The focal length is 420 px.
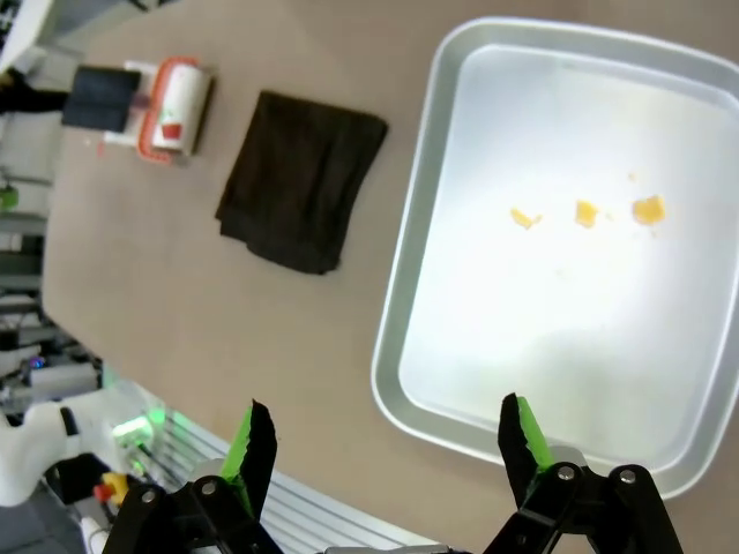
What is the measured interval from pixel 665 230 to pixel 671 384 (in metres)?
0.121

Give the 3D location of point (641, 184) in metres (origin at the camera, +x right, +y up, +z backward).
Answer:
(0.212, 0.079, -0.276)

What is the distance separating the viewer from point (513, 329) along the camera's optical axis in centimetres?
32.2

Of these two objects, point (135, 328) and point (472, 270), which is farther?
point (135, 328)

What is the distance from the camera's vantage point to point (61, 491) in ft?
4.878

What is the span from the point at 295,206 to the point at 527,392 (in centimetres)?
26.6

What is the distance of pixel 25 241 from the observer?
73.94 inches

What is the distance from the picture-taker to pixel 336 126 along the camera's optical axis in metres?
0.376

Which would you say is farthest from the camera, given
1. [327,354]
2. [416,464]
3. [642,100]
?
[327,354]

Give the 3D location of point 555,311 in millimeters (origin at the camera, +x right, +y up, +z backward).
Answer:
(145, -20, -308)

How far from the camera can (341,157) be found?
1.222 feet

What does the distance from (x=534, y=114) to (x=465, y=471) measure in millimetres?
309

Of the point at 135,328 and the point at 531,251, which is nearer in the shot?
the point at 531,251

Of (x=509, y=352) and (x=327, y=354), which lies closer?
(x=509, y=352)

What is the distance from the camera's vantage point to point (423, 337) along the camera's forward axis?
35.2 centimetres

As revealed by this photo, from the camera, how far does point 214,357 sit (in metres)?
0.465

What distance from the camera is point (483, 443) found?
0.312 metres

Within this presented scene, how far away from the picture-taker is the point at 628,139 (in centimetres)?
27.8

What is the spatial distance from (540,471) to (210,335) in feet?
1.434

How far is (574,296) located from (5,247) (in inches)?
107.22

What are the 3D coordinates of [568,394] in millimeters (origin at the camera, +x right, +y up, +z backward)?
(158, -87, -304)

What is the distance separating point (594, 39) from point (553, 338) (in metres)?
0.248

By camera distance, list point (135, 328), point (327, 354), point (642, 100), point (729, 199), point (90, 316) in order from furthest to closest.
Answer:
1. point (90, 316)
2. point (135, 328)
3. point (327, 354)
4. point (642, 100)
5. point (729, 199)
